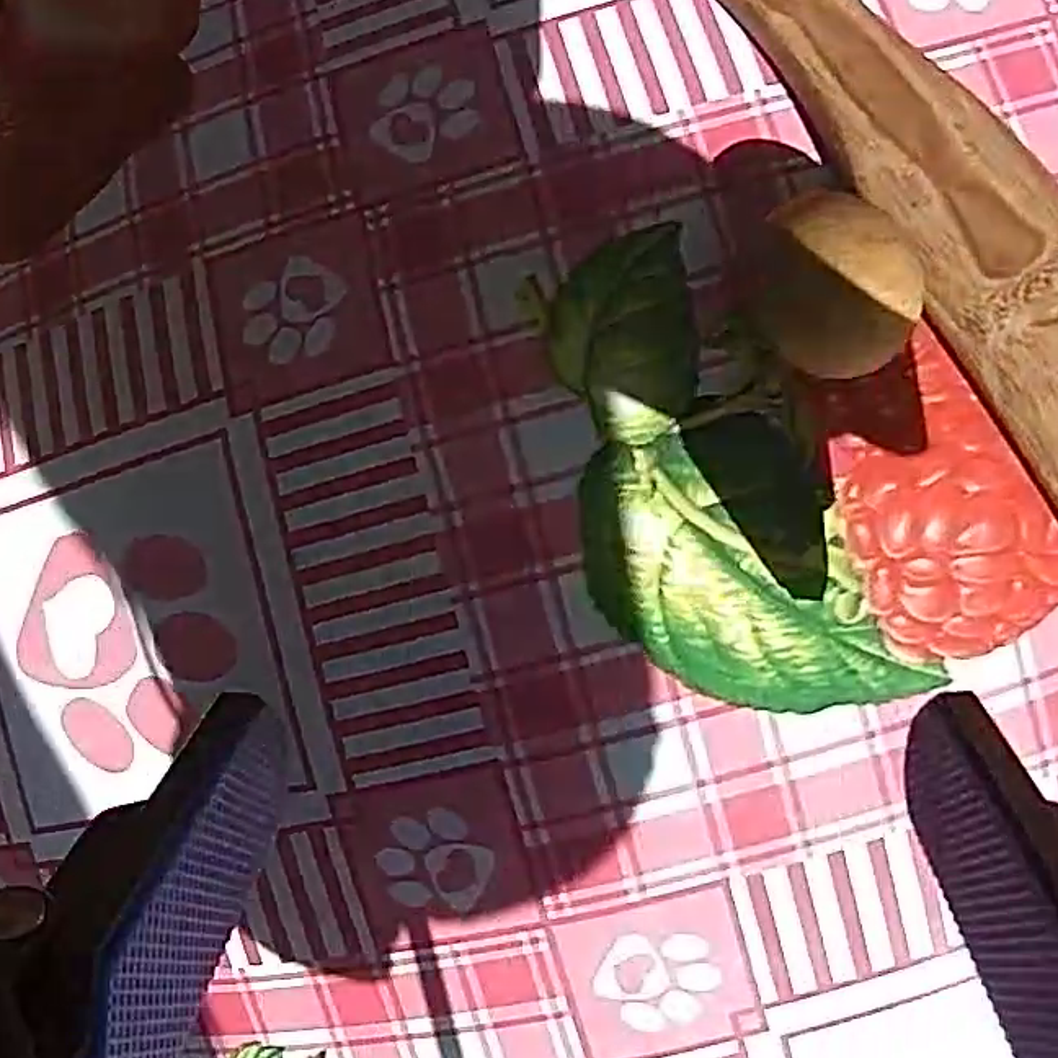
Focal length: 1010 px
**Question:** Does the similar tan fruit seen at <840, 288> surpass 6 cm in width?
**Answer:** no

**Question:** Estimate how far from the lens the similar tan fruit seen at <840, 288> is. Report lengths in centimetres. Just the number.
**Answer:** 13

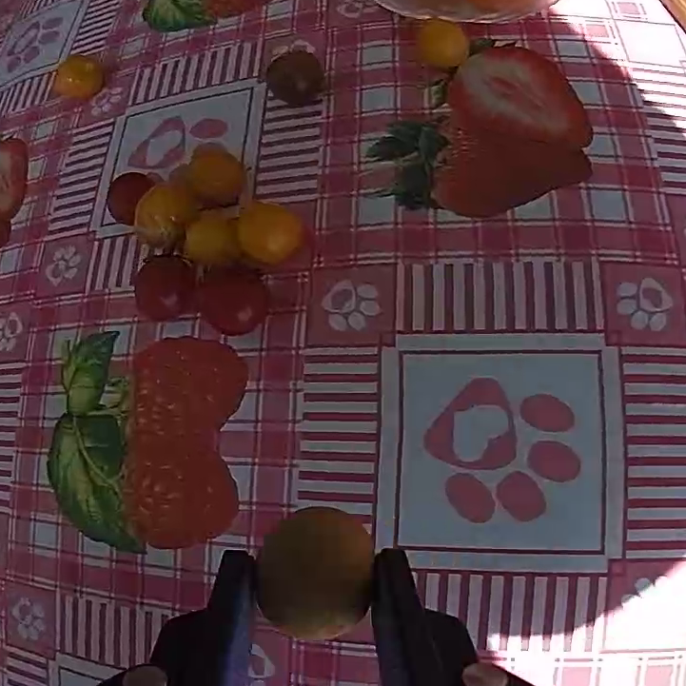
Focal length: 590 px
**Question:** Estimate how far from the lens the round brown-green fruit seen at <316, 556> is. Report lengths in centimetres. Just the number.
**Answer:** 11

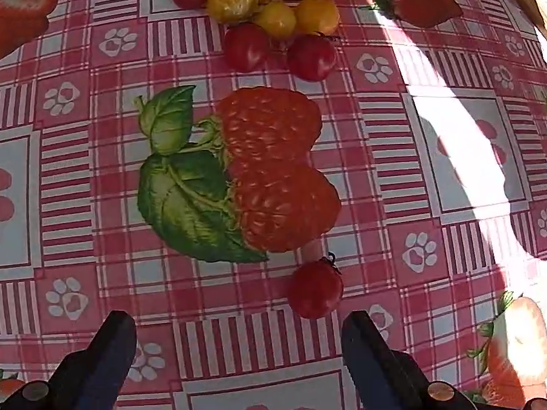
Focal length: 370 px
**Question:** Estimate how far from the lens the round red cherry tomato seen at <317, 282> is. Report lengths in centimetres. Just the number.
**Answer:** 14

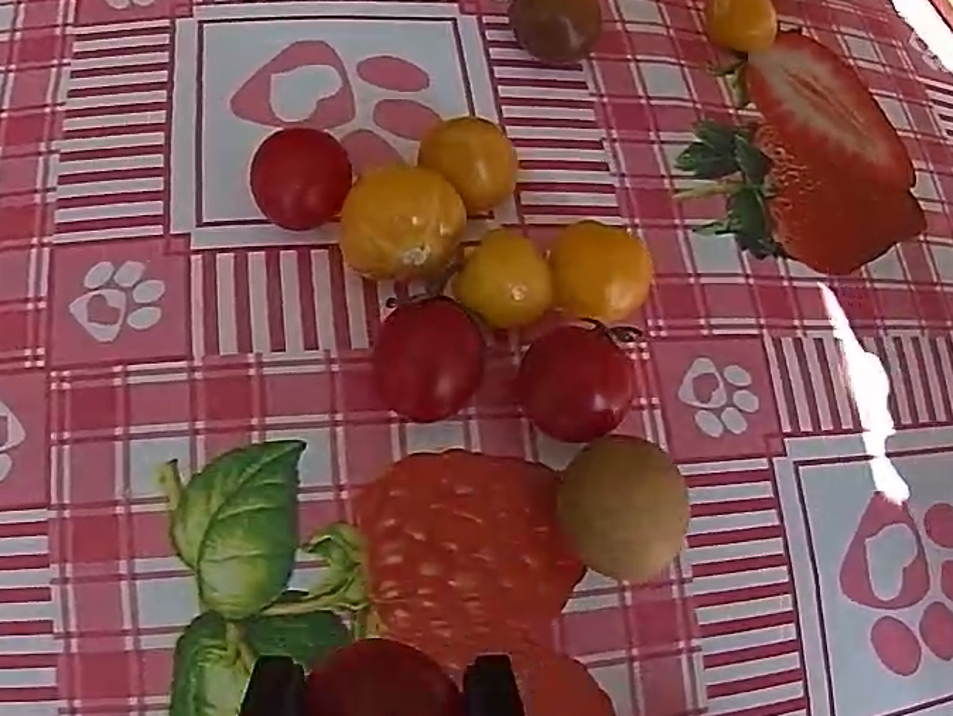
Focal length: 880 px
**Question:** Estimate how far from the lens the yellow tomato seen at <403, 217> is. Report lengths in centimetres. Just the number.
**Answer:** 16

